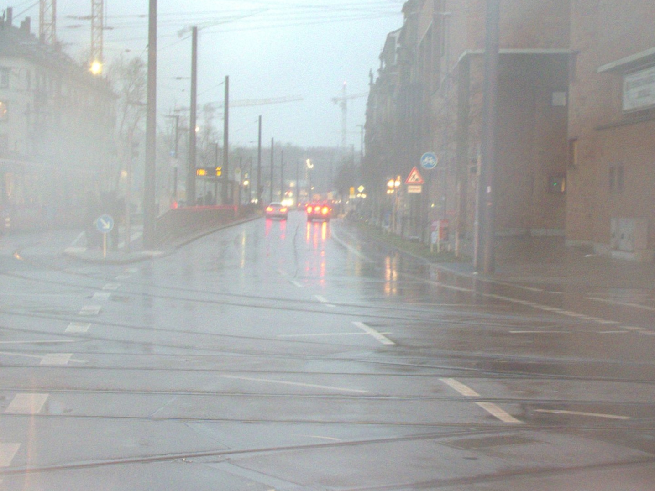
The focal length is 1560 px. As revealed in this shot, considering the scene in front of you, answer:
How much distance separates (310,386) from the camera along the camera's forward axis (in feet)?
43.7

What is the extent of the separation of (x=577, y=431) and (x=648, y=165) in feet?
133

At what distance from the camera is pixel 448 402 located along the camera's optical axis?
12.3 m

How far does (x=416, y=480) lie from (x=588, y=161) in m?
52.6

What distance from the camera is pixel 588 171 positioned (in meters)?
59.6

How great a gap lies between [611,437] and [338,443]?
6.47ft

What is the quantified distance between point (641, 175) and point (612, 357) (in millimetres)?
36372

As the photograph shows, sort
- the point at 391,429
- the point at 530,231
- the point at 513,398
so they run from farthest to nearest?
1. the point at 530,231
2. the point at 513,398
3. the point at 391,429

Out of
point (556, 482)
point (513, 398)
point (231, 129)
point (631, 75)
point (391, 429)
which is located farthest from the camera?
point (631, 75)

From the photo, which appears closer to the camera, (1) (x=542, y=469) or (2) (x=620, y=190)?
(1) (x=542, y=469)

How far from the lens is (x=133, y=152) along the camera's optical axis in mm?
44489

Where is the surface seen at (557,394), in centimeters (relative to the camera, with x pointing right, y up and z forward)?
(192, -124, 1312)

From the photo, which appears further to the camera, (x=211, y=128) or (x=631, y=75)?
(x=631, y=75)

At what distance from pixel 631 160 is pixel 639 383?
39.8m

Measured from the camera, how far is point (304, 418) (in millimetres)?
11455

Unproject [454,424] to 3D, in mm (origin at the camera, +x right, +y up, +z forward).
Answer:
(912, -1282, 11264)

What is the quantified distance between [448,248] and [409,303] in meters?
11.7

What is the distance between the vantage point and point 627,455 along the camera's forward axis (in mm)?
10044

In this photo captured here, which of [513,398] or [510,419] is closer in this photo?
[510,419]

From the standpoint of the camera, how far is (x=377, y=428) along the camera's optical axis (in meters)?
11.1

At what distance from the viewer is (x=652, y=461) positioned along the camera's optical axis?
9.80 metres

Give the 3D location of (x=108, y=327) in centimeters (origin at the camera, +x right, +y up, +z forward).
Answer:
(-516, -193, 3693)

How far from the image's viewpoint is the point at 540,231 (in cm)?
7502
